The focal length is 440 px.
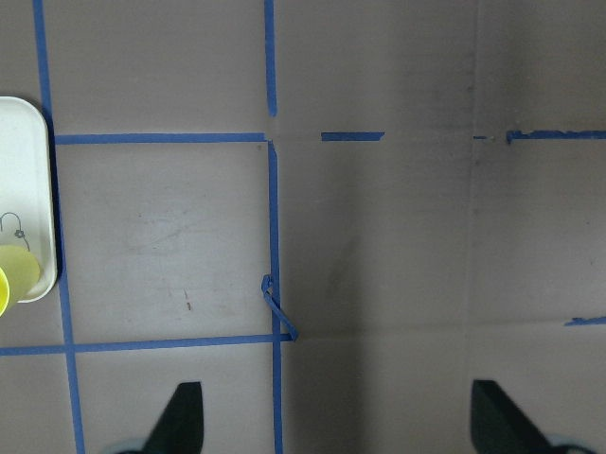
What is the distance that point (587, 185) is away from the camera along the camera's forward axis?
546 mm

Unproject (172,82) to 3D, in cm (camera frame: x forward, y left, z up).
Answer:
(47.8, 14.7, 15.7)

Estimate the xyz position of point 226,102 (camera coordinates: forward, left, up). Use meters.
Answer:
(0.487, 0.089, 0.138)

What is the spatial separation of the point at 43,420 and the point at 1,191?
27.3 cm

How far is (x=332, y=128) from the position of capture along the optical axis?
19.81 inches

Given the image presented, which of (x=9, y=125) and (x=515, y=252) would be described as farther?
(x=515, y=252)

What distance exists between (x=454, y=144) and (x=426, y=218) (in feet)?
0.307

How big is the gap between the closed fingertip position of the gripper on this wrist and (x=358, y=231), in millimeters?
370

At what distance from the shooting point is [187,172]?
19.43 inches

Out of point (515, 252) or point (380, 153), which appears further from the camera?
point (515, 252)

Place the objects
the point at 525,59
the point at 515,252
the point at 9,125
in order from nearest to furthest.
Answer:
the point at 9,125
the point at 525,59
the point at 515,252

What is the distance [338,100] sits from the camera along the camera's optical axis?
49.9 centimetres

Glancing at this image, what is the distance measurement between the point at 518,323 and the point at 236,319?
0.359m

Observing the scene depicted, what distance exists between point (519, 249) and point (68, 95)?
1.820 ft

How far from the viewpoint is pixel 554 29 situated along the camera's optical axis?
51.3cm

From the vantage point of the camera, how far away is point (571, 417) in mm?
592

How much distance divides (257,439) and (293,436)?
0.148 feet

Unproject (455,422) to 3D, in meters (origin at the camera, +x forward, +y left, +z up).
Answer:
(0.574, -0.195, -0.258)

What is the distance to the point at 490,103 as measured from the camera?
51.8 cm

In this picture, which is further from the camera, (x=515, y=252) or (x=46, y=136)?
(x=515, y=252)

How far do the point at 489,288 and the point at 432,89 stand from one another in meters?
0.255

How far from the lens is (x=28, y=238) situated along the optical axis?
19.03 inches

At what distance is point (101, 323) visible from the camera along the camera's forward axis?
0.508 metres

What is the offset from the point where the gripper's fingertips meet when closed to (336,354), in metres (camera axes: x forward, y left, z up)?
(0.383, -0.025, -0.100)

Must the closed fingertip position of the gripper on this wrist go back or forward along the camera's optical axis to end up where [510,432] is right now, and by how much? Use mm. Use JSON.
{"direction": "back", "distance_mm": 43}

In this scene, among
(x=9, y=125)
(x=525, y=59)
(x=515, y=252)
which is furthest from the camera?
(x=515, y=252)

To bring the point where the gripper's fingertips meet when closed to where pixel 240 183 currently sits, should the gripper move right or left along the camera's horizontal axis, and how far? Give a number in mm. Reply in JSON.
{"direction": "left", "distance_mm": 87}
